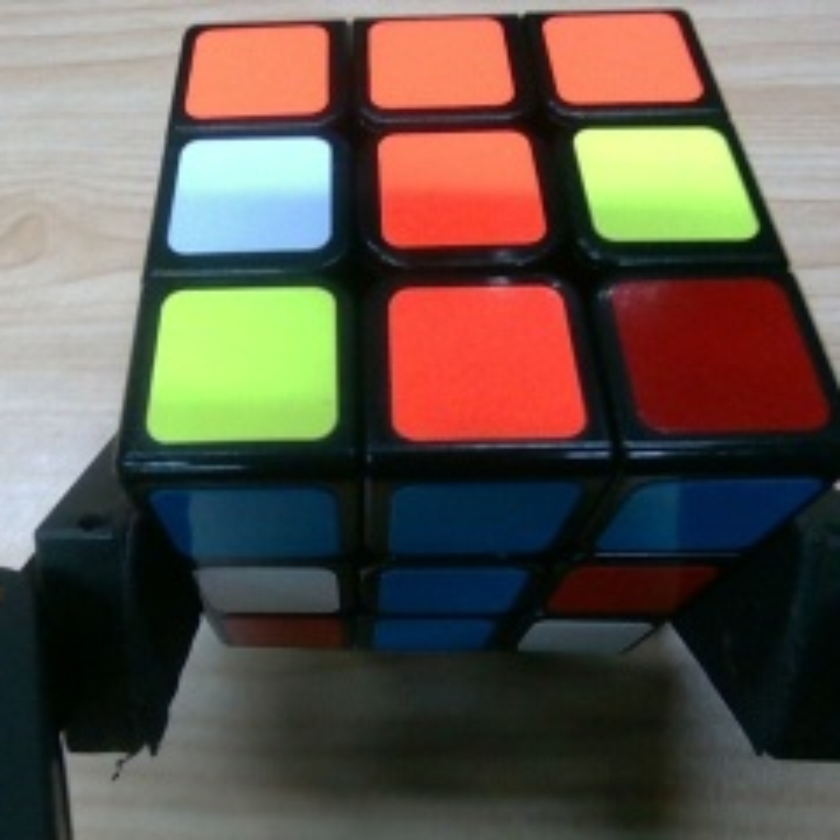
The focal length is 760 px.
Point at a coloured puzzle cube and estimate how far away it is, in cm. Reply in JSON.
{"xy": [484, 411], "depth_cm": 5.6}
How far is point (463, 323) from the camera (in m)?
0.06
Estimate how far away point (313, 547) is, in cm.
6.6
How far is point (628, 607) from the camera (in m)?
0.08
